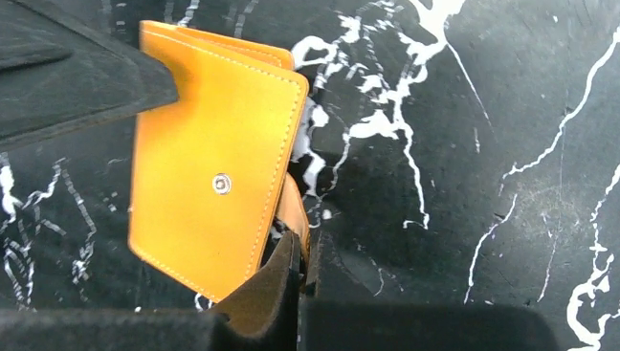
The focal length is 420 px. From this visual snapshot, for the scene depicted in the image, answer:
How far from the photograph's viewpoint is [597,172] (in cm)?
14.5

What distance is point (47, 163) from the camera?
0.230 metres

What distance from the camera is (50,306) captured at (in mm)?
265

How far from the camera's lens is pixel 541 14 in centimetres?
13.8

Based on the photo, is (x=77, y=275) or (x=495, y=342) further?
(x=77, y=275)

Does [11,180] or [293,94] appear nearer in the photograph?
[293,94]

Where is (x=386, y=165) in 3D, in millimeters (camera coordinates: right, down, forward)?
(31, -4, 170)

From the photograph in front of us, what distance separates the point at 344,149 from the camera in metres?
0.173

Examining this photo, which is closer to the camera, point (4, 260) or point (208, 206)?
point (208, 206)

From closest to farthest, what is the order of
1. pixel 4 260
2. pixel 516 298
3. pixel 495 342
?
pixel 495 342
pixel 516 298
pixel 4 260

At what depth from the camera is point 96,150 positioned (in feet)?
0.711

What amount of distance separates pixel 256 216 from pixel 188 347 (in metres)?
0.136

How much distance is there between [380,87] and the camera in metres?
0.162

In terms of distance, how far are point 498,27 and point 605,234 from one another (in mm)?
87

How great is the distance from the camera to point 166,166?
18.1 cm

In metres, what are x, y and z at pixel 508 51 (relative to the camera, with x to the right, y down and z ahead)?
(0.070, -0.044, 0.144)

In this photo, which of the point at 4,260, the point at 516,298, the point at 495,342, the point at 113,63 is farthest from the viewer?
the point at 4,260

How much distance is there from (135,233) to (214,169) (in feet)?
0.191

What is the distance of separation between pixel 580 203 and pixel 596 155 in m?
0.019

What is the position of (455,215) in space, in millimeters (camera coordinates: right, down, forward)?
(60, 16, 166)

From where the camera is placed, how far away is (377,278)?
18.5 cm

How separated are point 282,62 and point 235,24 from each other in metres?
0.027

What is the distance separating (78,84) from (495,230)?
162mm
